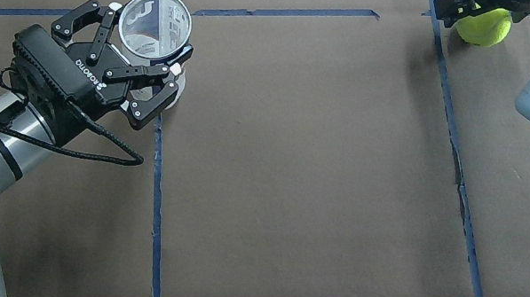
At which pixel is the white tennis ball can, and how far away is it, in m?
(154, 25), 0.745 m
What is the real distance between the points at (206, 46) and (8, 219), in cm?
35.6
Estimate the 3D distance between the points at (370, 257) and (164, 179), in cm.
27.7
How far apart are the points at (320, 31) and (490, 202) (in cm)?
31.6
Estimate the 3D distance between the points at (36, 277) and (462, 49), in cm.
65.4
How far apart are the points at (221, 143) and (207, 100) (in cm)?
6.3
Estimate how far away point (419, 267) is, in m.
0.773
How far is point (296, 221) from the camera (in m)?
0.792
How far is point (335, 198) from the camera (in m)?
0.806
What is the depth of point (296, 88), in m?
0.857
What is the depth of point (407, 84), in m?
0.862
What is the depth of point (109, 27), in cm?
64.9
